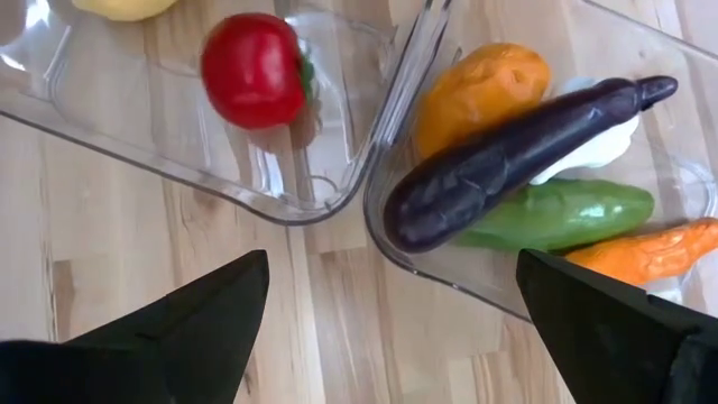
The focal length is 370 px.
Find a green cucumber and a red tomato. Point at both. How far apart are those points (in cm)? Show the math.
Green cucumber: at (564, 213), depth ≈ 22.5 cm
Red tomato: at (252, 62), depth ≈ 20.9 cm
Offset in the image plane ≈ 20.8 cm
Depth offset = 22.5 − 20.9 = 1.6 cm
Total distance = √(offset in the image plane² + depth offset²) = √(20.8² + 1.6²) = 20.9 cm
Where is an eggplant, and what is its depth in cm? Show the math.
Position in the image: (454, 186)
Opposite edges: (386, 233), (623, 78)
Apparent size = √((623 − 386)² + (233 − 78)²) = 283 px
Physical size ≈ 14.8 cm
Depth = focal length × physical size ÷ apparent size = 370 × 14.8 ÷ 283 = 19.3 cm
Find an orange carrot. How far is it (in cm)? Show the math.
Position in the image: (644, 258)
Opposite edges: (641, 236), (651, 280)
Apparent size = √((651 − 641)² + (280 − 236)²) = 45 px
Physical size ≈ 2.9 cm
Depth = focal length × physical size ÷ apparent size = 370 × 2.9 ÷ 45 = 23.8 cm
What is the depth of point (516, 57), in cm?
21.6
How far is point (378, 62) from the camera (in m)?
0.274
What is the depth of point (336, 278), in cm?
26.0
